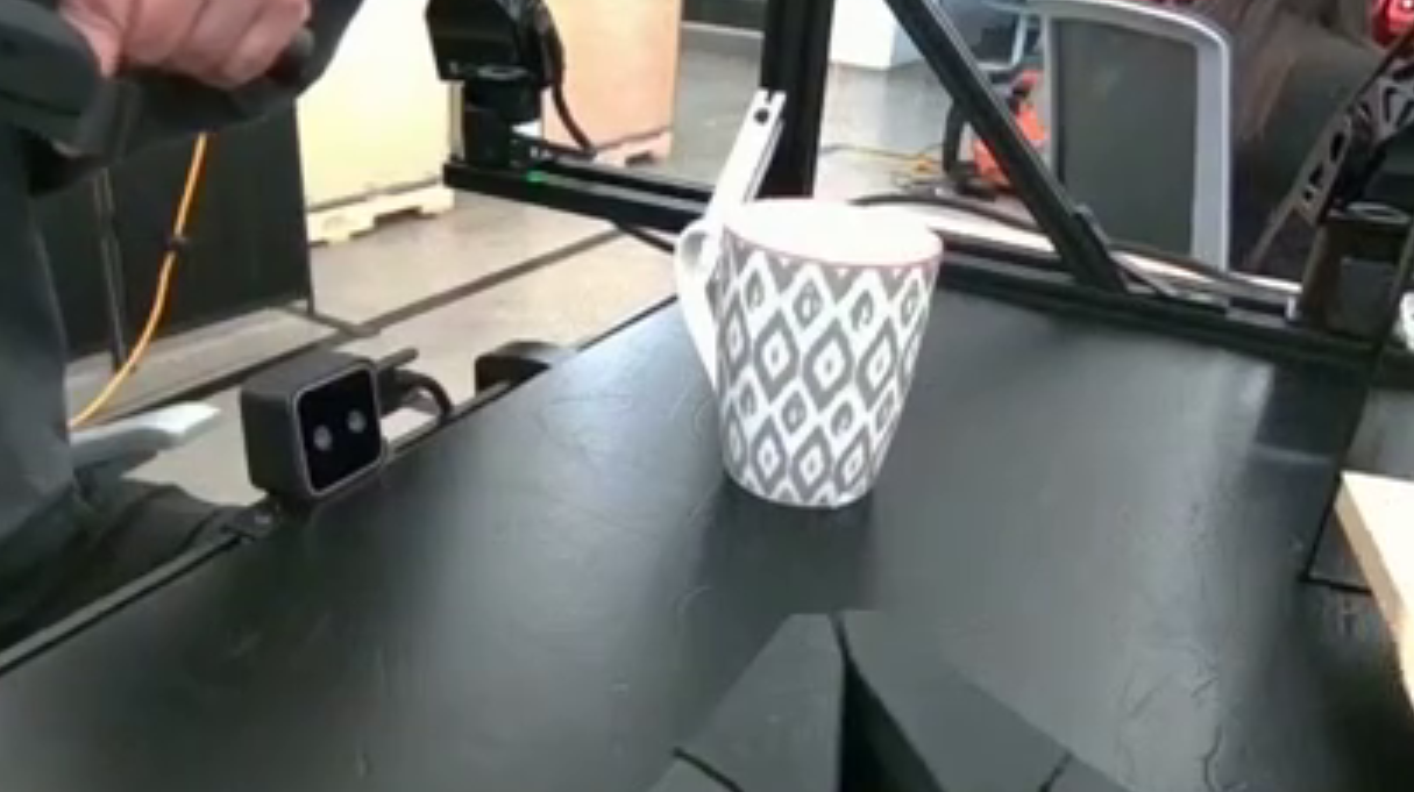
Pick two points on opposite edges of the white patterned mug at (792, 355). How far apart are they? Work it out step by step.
Actual size ≈ 12.1 cm
Endpoints: (769, 501), (817, 202)
Size in the image = sqrt((817 - 769)^2 + (501 - 202)^2) = 303 px
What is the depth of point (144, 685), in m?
0.331
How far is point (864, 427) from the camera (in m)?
0.440
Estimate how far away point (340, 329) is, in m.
3.199
